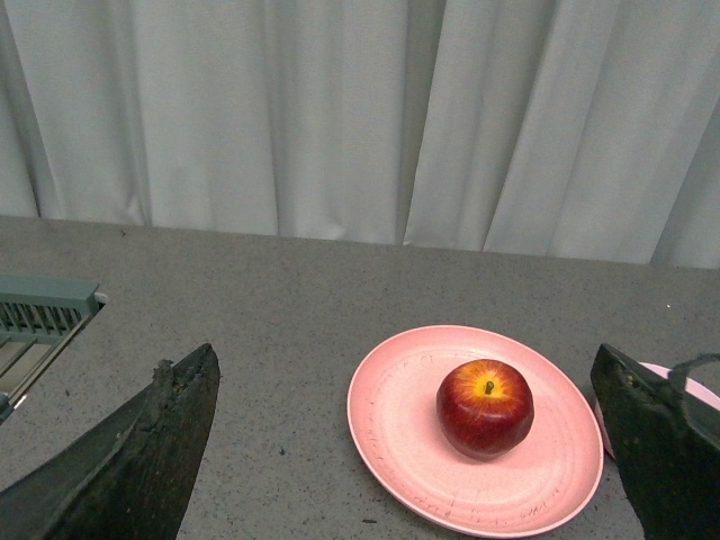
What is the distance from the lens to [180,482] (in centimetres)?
8.3

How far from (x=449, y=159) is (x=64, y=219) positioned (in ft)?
2.07

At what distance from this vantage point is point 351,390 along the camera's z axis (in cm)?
42.3

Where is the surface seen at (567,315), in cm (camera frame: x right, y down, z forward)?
(27.5, 5.1, 59.1)

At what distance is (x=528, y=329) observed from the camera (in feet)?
1.84

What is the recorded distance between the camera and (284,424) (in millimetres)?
422

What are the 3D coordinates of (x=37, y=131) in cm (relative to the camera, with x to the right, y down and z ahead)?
(-48.4, -21.9, 67.0)

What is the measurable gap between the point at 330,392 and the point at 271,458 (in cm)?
9.2

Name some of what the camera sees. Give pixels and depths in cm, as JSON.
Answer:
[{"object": "apple", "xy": [484, 406], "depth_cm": 35.9}, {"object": "grey-green slatted rack", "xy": [39, 321], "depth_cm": 59.7}]

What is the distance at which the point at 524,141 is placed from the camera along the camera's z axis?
60.0 cm

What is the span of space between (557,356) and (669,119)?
354mm

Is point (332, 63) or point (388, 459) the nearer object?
point (388, 459)

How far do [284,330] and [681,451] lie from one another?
483 mm

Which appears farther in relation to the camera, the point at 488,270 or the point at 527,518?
the point at 488,270

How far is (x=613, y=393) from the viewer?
0.09m

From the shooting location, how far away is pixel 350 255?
68.4 centimetres

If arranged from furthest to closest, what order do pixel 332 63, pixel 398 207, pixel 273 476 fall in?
pixel 398 207 > pixel 332 63 > pixel 273 476

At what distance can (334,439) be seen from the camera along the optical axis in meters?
0.41
